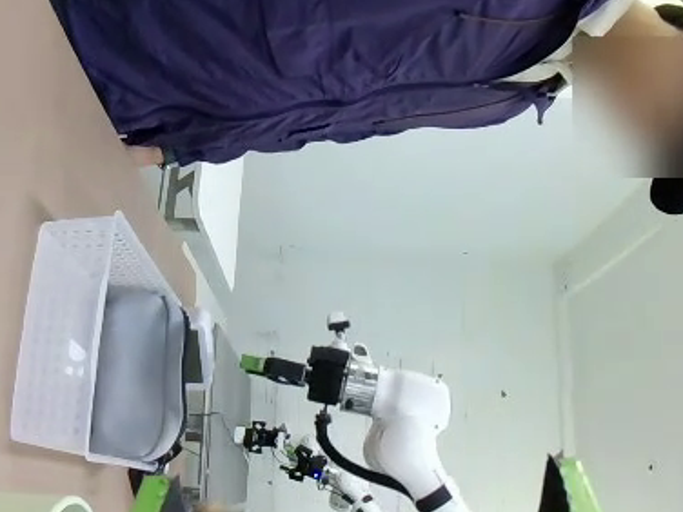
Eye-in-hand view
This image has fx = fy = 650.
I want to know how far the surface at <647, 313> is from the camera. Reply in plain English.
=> The depth of the surface at <647, 313> is 3007 millimeters.
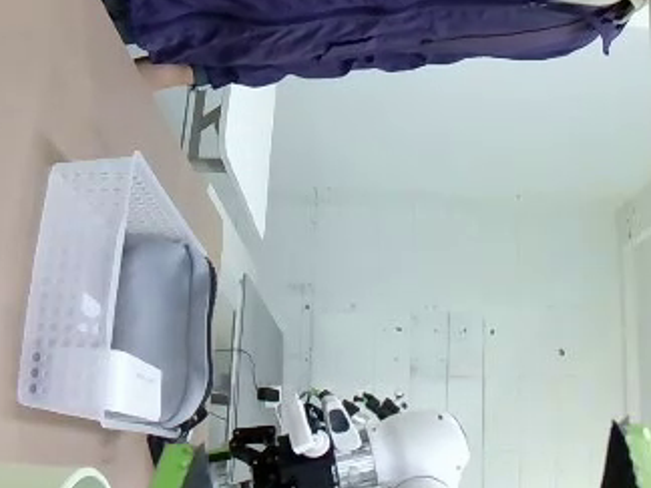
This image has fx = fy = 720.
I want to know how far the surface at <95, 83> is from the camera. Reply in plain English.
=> The depth of the surface at <95, 83> is 673 millimeters.
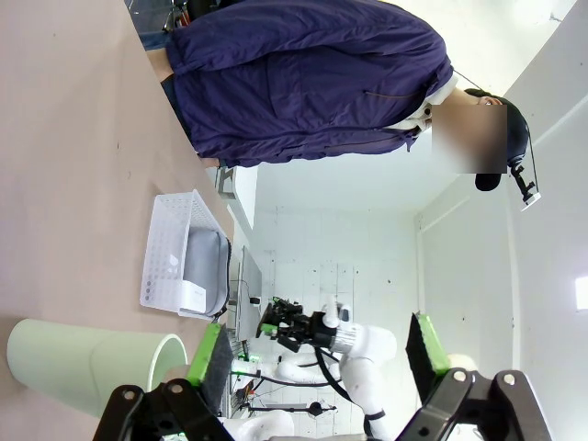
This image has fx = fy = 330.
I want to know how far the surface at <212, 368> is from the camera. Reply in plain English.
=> The depth of the surface at <212, 368> is 110 millimeters.
